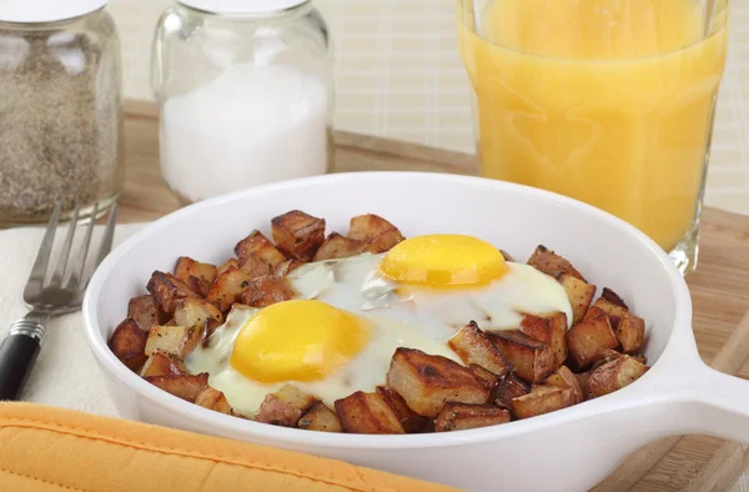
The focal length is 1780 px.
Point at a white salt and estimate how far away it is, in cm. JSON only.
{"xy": [245, 131], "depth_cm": 66.6}
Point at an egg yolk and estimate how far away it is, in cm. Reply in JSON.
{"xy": [297, 342], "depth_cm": 48.3}
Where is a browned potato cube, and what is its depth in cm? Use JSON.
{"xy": [433, 381], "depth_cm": 46.1}
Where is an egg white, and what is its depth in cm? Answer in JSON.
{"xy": [385, 322], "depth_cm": 50.2}
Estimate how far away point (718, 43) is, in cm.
60.9
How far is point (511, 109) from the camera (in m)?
0.624
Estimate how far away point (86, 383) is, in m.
0.560
